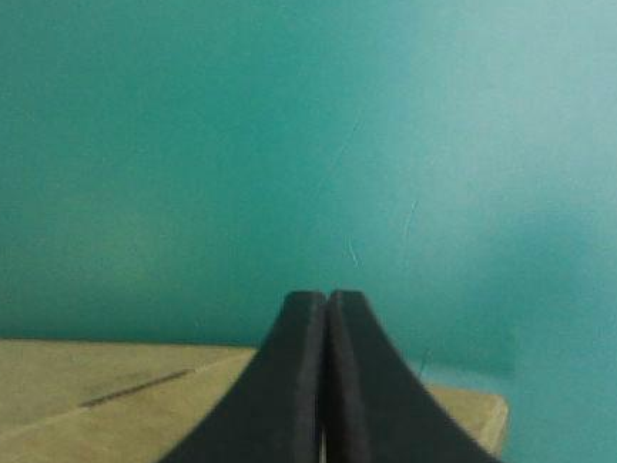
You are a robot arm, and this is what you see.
Question: Range to point (x=431, y=86)?
Answer: 306 mm.

Question: How far back from the lens is point (x=358, y=278)?
Answer: 322 mm.

Question: What distance is point (x=593, y=279) from the camera at?
Answer: 286 mm.

Question: Tell me the distance between the camera and point (x=218, y=117).
Answer: 345 mm.

Question: How far apart are point (x=431, y=86) and point (x=542, y=194) in real space, point to point?
Answer: 66 mm.

Question: Identify the one closer to the camera: point (x=542, y=194) or point (x=29, y=143).
Answer: Point (x=542, y=194).

Question: Is point (x=351, y=225) more distant from the camera than 200 mm?
Answer: Yes.

